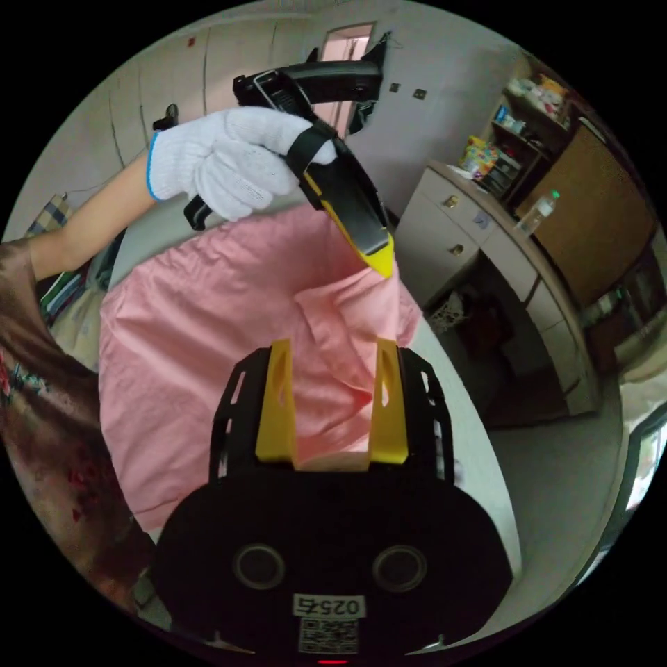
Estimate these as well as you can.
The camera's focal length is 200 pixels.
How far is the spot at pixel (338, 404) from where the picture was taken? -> about 0.175 meters
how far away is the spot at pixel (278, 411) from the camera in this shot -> about 0.072 meters
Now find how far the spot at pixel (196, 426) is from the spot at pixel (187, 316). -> about 0.117 meters
